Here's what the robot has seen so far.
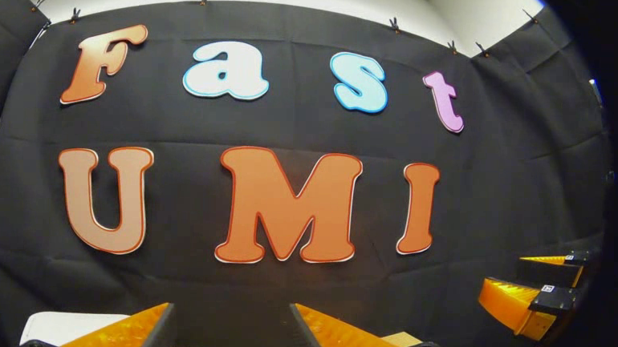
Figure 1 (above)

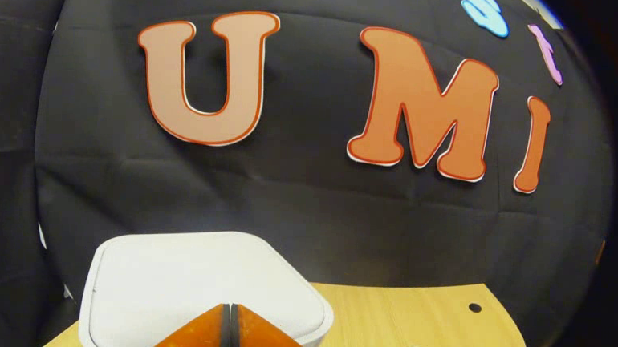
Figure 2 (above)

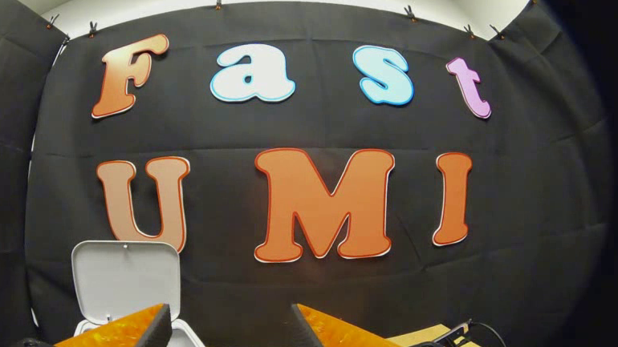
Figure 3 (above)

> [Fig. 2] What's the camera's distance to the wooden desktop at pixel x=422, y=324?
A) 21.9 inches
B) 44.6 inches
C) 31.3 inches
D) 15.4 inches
A
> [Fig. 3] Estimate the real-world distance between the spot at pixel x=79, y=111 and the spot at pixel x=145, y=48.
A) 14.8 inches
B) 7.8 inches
A
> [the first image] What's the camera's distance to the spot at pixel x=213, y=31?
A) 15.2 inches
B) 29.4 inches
B
